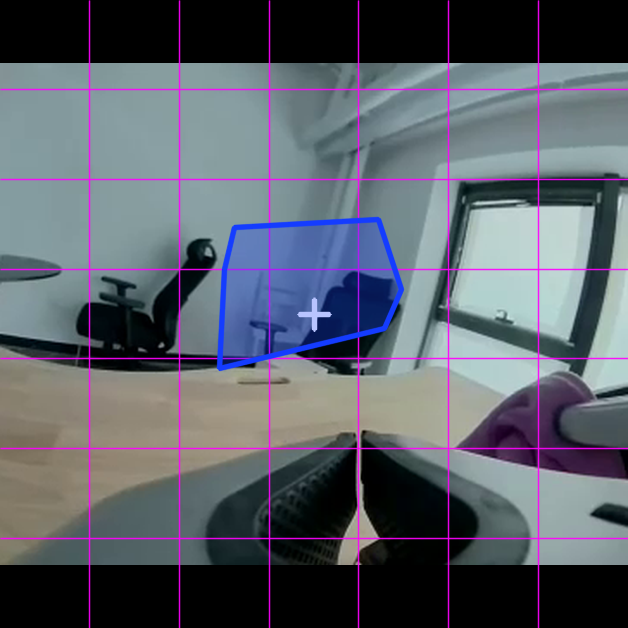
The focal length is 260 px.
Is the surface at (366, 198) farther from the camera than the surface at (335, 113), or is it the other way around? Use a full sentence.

Measured from the camera, the farther of the surface at (366, 198) and the surface at (335, 113) is the surface at (366, 198).

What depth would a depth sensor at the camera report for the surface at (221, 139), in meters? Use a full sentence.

Relative to the camera, the surface at (221, 139) sits at a depth of 1.75 metres.

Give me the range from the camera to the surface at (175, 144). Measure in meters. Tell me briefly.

The camera depth at the surface at (175, 144) is 1.62 metres.

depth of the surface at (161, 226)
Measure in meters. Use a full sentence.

The photo places the surface at (161, 226) at a depth of 1.73 metres.

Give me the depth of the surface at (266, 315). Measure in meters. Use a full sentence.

The surface at (266, 315) has a depth from the camera of 2.16 metres.

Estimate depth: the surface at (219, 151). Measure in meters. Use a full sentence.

Looking through the camera, the surface at (219, 151) is about 1.77 metres away.

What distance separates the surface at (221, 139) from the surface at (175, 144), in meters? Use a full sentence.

The actual distance between the surface at (221, 139) and the surface at (175, 144) is close to 0.35 metres.

